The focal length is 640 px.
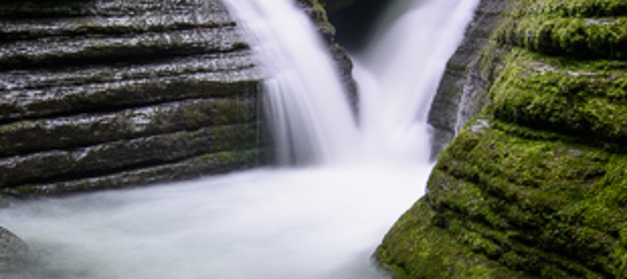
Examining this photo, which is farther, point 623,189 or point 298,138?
point 298,138

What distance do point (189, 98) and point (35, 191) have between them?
2049mm

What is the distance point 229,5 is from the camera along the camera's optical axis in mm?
8866

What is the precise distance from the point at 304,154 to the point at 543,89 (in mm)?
4754

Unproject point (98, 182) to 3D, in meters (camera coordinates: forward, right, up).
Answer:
(7.27, -2.43, -0.47)

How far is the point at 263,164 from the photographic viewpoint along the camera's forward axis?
859 cm

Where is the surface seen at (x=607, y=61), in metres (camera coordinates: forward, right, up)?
(4.38, 2.05, 0.55)

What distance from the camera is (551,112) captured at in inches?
174

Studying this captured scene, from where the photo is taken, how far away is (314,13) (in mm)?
10033

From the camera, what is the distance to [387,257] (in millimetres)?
5187

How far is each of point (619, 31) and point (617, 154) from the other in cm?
90

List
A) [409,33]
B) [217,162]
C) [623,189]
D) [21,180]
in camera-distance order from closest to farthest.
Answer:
[623,189] → [21,180] → [217,162] → [409,33]

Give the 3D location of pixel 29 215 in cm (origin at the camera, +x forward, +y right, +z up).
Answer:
(646, -283, -74)

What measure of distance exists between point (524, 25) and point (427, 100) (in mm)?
4454

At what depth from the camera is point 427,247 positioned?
15.8 ft

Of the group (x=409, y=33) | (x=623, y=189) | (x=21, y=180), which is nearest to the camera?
(x=623, y=189)

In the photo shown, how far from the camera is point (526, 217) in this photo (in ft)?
13.5

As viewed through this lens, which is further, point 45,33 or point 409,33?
point 409,33

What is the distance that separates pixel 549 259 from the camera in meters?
3.96

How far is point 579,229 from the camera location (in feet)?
12.6

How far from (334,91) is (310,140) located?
1.08 metres

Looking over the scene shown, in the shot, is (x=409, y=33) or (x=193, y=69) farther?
(x=409, y=33)

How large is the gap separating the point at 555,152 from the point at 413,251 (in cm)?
132
